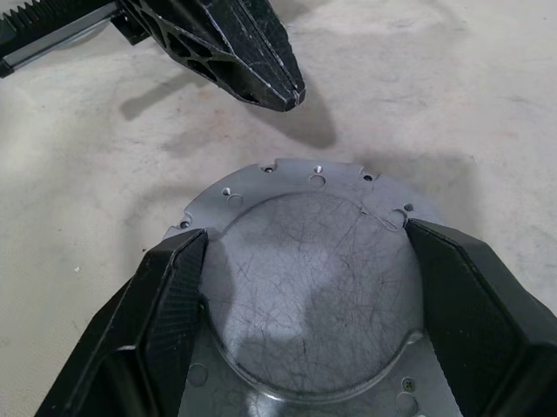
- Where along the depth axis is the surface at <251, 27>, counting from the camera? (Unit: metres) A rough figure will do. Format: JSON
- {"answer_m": 0.09}
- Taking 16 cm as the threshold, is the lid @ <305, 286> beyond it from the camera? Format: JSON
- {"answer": false}
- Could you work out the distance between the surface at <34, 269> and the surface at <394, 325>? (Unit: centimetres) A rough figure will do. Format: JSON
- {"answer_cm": 13}
